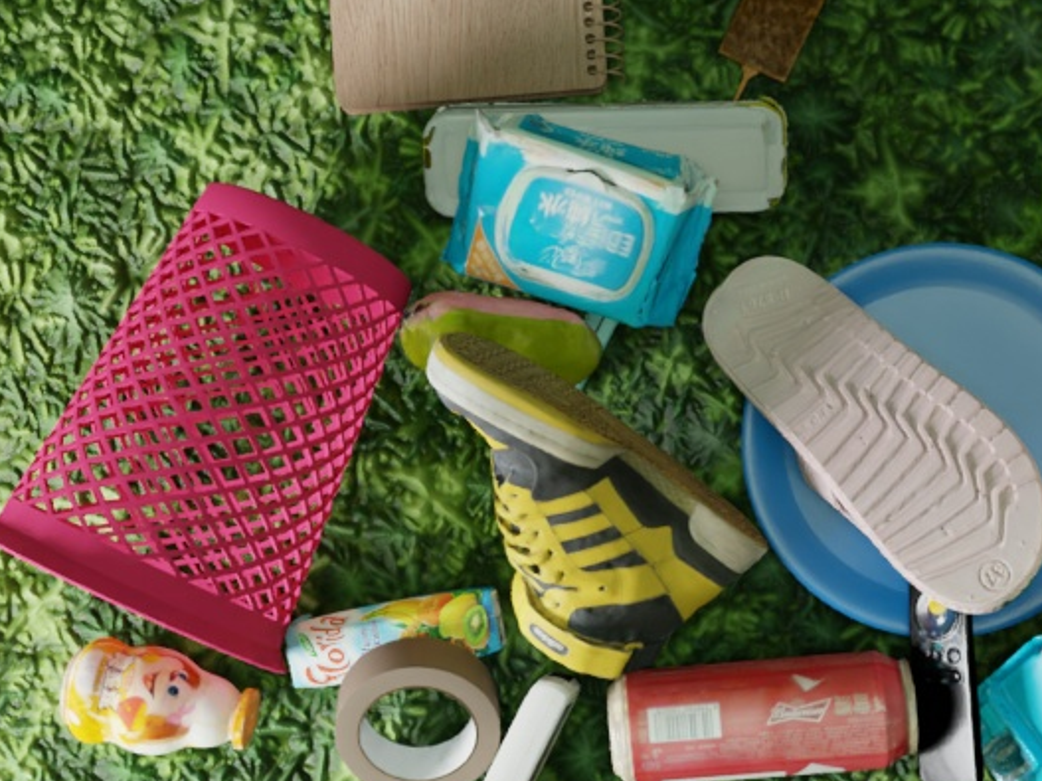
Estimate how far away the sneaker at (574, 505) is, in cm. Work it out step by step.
Edge pixels: (431, 347), (731, 584)
True size across the view ≈ 20.8 cm
Size in the image = sqrt((731 - 431)^2 + (584 - 347)^2) = 382 px
Focal length ≈ 1810 px
Distance = focal length * true size / size in the image = 1810 * 20.8 / 382 = 98.6 cm
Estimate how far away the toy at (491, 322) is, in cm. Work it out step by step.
Edge pixels: (400, 325), (602, 346)
True size across the view ≈ 11.3 cm
Size in the image = sqrt((602 - 400)^2 + (346 - 325)^2) = 203 px
Distance = focal length * true size / size in the image = 1810 * 11.3 / 203 = 100.8 cm
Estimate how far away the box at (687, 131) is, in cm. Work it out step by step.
Edge pixels: (425, 161), (786, 154)
True size across the view ≈ 20.8 cm
Size in the image = sqrt((786 - 425)^2 + (161 - 154)^2) = 361 px
Distance = focal length * true size / size in the image = 1810 * 20.8 / 361 = 104.3 cm
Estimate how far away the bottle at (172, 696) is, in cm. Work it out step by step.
Edge pixels: (61, 684), (257, 719)
True size across the view ≈ 11.5 cm
Size in the image = sqrt((257 - 61)^2 + (719 - 684)^2) = 199 px
Distance = focal length * true size / size in the image = 1810 * 11.5 / 199 = 104.6 cm
